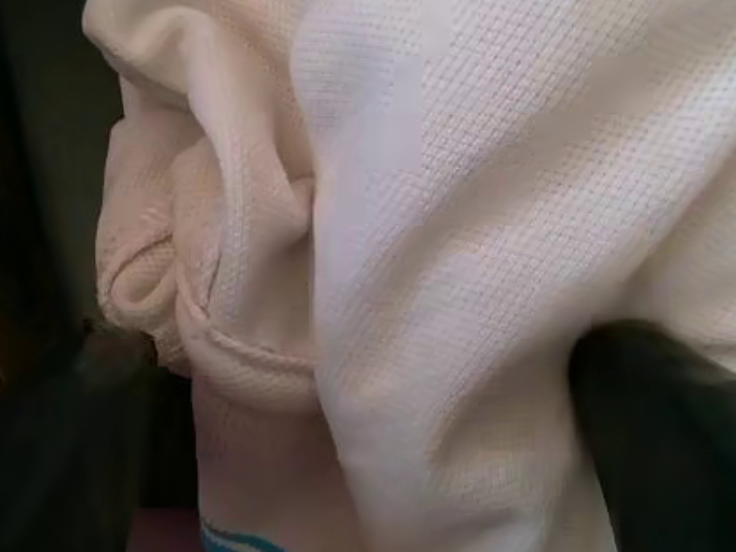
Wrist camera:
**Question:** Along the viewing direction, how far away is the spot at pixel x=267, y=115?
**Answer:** 9 cm.

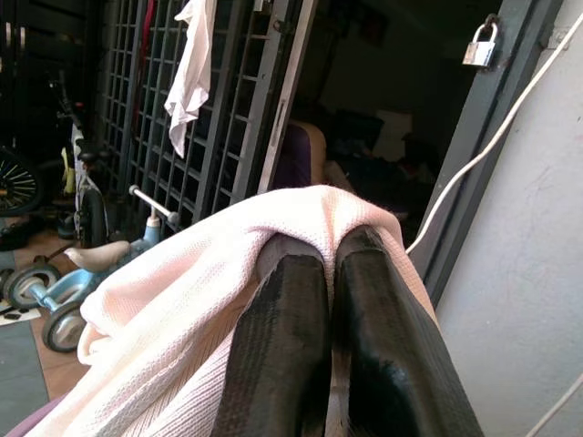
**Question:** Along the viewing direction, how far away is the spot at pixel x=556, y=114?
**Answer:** 65 cm.

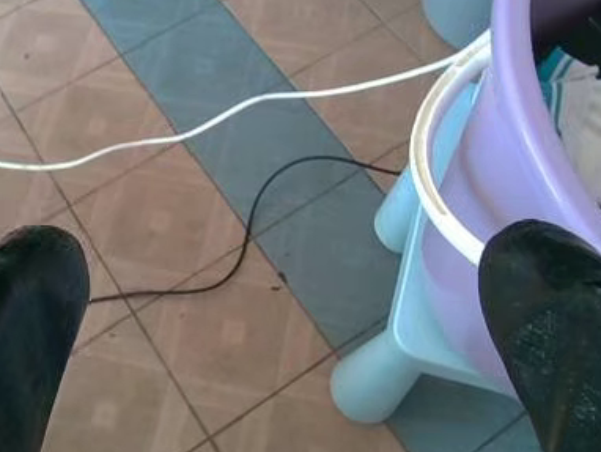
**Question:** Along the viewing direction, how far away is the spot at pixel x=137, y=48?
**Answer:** 98 cm.

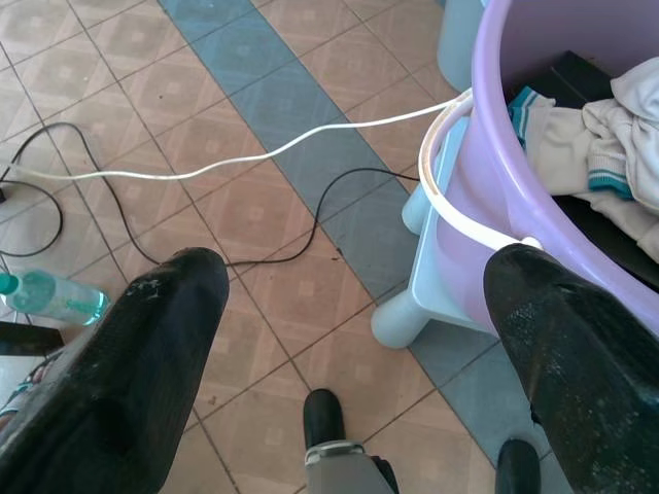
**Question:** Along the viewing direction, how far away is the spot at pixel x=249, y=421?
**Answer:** 75 cm.

